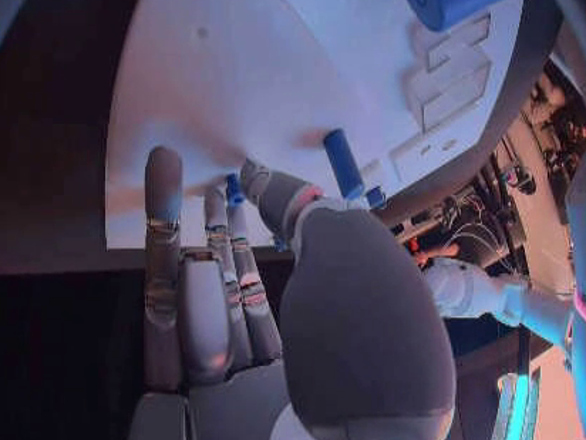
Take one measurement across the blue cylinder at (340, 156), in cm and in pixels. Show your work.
Physical size ≈ 4.2 cm
Edges: (331, 131), (356, 198)
Size in pixels = √((356 − 331)² + (198 − 131)²) = 72 px
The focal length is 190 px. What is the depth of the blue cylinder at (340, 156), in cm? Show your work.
Depth = focal length × physical size ÷ size in pixels = 190 × 4.2 ÷ 72 = 11.1 cm
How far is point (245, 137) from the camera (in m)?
0.115
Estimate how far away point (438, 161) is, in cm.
23.5
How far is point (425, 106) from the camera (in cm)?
10.0
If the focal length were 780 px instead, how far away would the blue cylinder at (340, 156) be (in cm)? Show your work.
Depth = focal length × physical size ÷ size in pixels = 780 × 4.2 ÷ 72 = 45.5 cm
